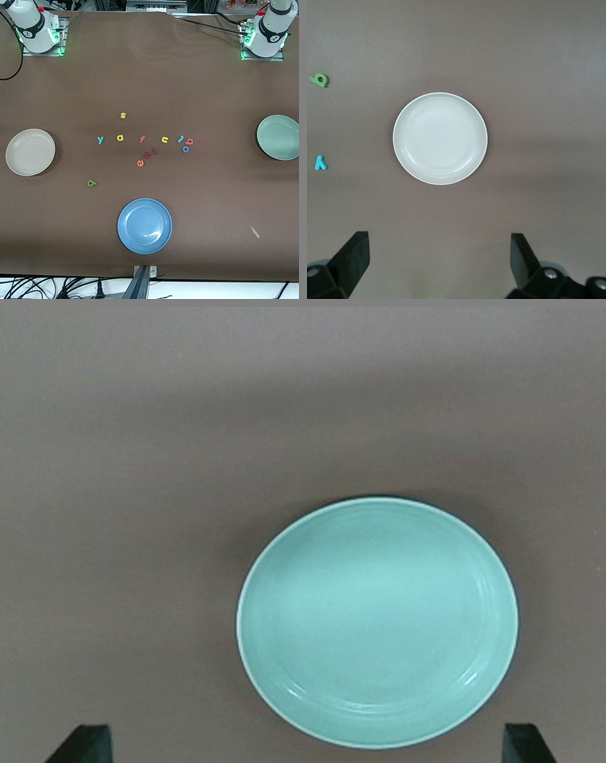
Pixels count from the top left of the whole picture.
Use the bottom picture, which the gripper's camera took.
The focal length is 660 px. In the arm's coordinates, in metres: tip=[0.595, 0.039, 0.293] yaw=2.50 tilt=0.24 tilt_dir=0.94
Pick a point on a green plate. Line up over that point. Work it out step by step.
Green plate: pixel (378, 622)
Spot straight below the gripper: (333, 435)
Error right in the picture: about 0.030 m
Error up in the picture: about -0.137 m
Picture right, in the arm's axes = (cos(yaw), sin(yaw)) = (cos(2.50), sin(2.50)) = (-0.801, 0.598)
Picture up, in the arm's axes = (-sin(yaw), cos(yaw)) = (-0.598, -0.801)
Move = error right * picture right + error up * picture up = 0.030 * (-0.801, 0.598) + (-0.137) * (-0.598, -0.801) = (0.058, 0.128) m
Goal = tip + move = (0.595, 0.039) + (0.058, 0.128) = (0.653, 0.167) m
Length of the move = sqrt(0.058^2 + 0.128^2) = 0.141 m
Lined up already (within 0.02 m)? 0.141 >= 0.02, so no
